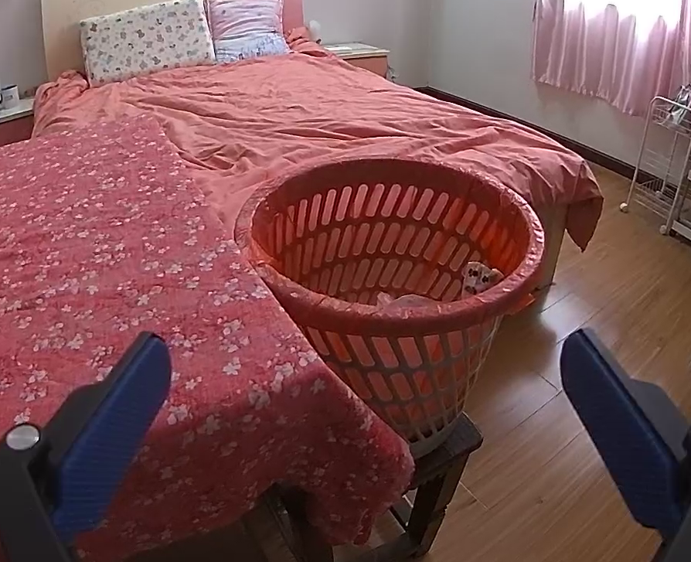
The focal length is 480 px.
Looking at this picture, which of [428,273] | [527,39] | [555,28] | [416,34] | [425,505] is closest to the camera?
[428,273]

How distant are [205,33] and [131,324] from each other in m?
2.328

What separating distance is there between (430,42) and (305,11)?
1.067m

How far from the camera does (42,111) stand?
1672 millimetres

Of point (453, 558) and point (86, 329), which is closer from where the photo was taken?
point (86, 329)

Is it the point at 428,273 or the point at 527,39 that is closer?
the point at 428,273

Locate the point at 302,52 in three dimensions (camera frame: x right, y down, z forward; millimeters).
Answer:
(-240, -1202, 2318)

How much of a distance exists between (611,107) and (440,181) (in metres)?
2.302

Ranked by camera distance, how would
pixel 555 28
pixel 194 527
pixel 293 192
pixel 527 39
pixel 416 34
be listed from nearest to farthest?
pixel 194 527 → pixel 293 192 → pixel 555 28 → pixel 527 39 → pixel 416 34

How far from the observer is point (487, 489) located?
96.0cm

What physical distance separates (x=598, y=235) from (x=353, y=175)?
1647 millimetres

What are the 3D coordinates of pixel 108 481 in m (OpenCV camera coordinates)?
(-0.048, 0.042, 0.082)

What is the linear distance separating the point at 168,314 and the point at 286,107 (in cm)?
145.3

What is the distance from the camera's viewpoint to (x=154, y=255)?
1.167 feet

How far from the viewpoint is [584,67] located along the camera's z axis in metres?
2.201

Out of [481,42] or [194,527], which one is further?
[481,42]

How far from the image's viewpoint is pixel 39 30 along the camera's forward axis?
1876 mm

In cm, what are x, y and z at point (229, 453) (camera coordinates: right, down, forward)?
(-6.7, 10.1, 25.7)

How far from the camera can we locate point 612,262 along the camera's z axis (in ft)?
5.349

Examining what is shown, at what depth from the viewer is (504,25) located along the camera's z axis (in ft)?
8.560

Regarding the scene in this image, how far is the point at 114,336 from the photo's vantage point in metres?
0.280

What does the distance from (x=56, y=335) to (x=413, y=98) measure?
64.10 inches

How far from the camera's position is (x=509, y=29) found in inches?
101.80
